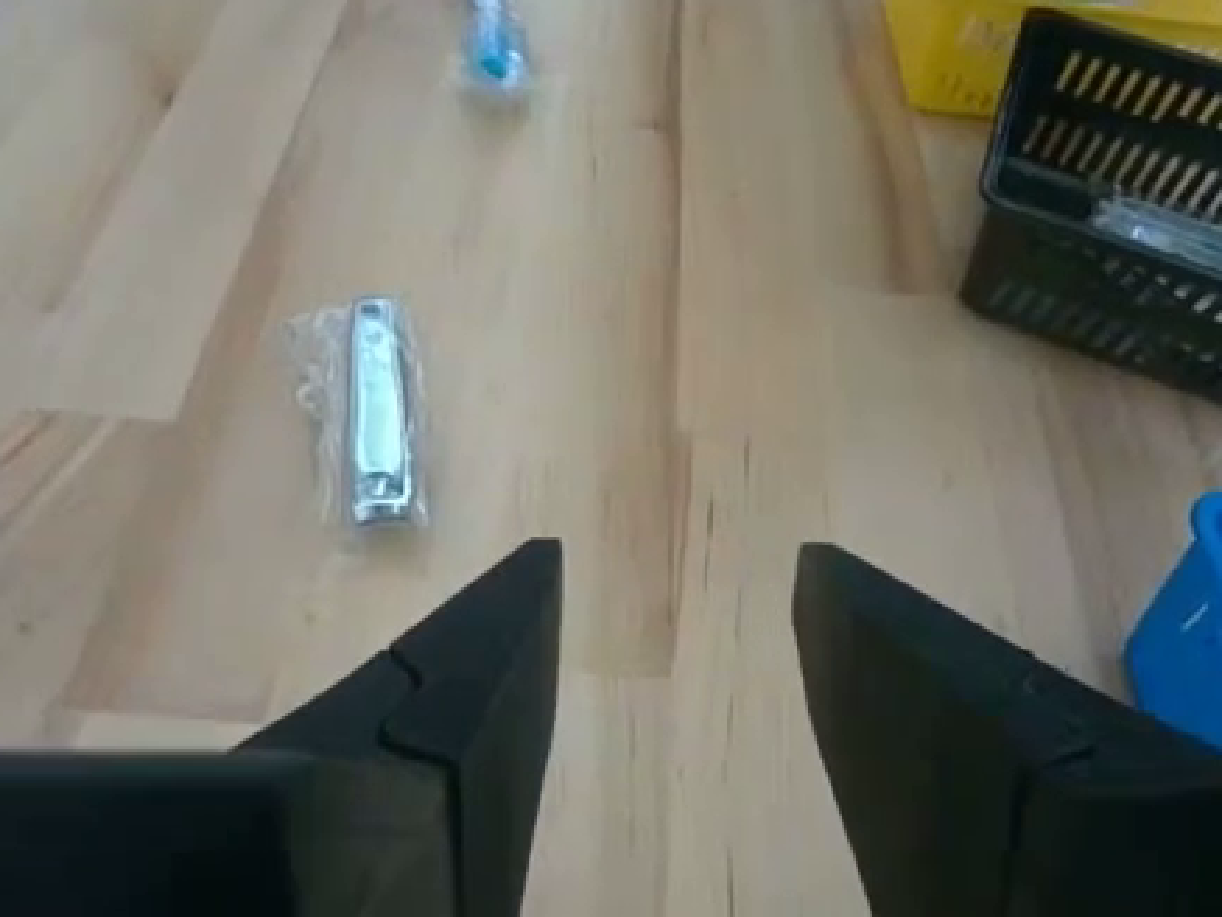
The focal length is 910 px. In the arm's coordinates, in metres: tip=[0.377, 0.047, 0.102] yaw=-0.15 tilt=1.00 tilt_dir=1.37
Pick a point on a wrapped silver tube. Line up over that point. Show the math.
Wrapped silver tube: at (373, 415)
Spot straight below the gripper: (613, 809)
Gap right in the image ~ -0.066 m
Gap up in the image ~ 0.096 m
Image right, in the arm's axes = (cos(yaw), sin(yaw)) = (cos(-0.15), sin(-0.15)) = (0.989, -0.149)
Image up, in the arm's axes = (-sin(yaw), cos(yaw)) = (0.149, 0.989)
Move = gap right * image right + gap up * image up = -0.066 * (0.989, -0.149) + 0.096 * (0.149, 0.989) = (-0.051, 0.105) m
Goal = tip + move = (0.377, 0.047) + (-0.051, 0.105) = (0.326, 0.152) m
Distance to move = sqrt((-0.051)**2 + 0.105**2) = 0.117 m
Already lined up (within 0.02 m)? 0.117 >= 0.02, so no
